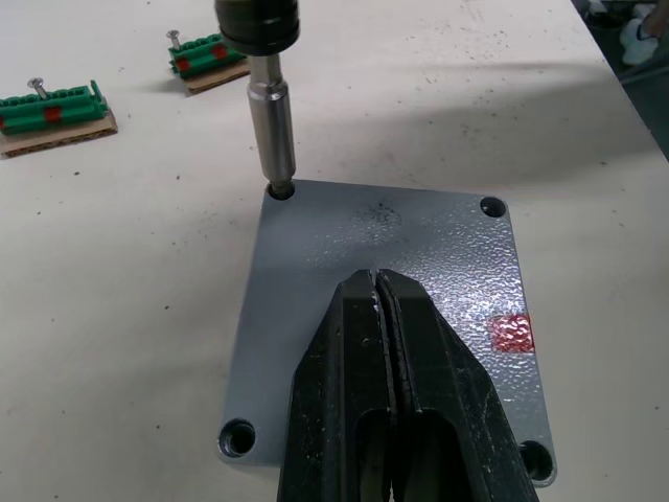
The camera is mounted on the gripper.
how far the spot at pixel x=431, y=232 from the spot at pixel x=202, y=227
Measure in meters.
0.10 meters

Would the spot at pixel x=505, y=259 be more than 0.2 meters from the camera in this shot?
No

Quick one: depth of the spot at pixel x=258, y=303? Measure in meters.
0.10 meters

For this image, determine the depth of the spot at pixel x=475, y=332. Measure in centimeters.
10 centimeters

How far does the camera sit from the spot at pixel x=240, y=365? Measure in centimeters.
9 centimeters

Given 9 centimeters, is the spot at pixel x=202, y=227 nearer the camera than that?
No

